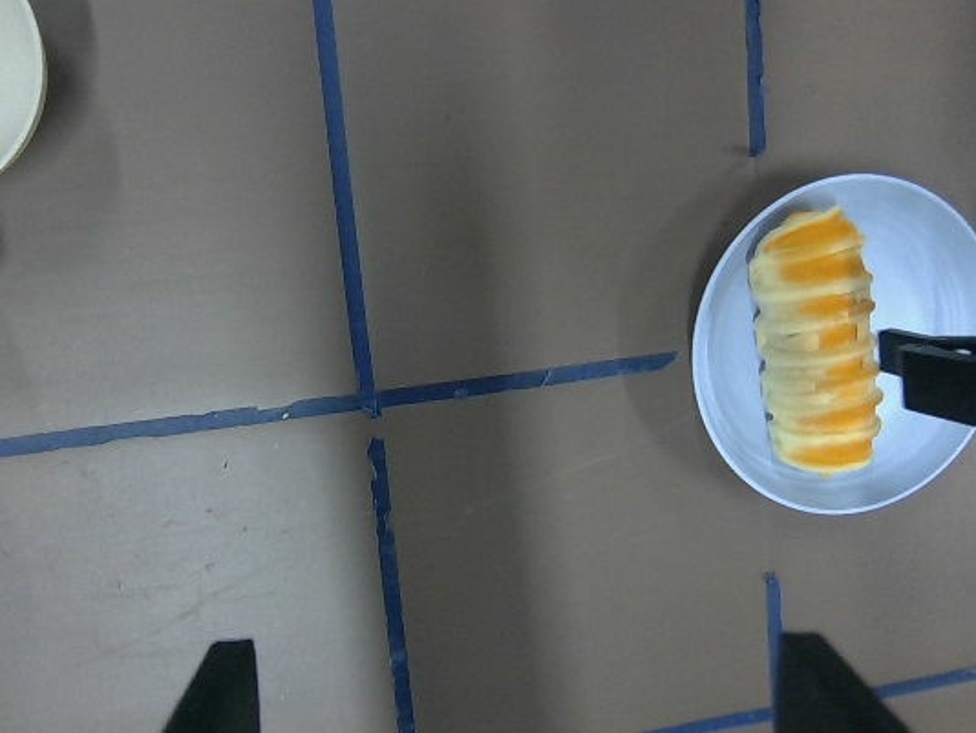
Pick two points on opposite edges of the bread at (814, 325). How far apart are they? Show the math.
True size ≈ 15.0 cm
Opposite edges: (803, 211), (830, 473)
Size in the image = √((830 − 803)² + (473 − 211)²) = 263 px
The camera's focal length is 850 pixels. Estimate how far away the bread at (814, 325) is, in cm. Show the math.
Depth = focal length × true size ÷ size in the image = 850 × 15.0 ÷ 263 = 48.5 cm
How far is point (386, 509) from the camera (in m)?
0.49
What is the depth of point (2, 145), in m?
0.41
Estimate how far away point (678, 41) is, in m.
0.48
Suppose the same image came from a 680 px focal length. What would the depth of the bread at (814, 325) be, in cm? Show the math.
Depth = focal length × true size ÷ size in the image = 680 × 15.0 ÷ 263 = 38.8 cm
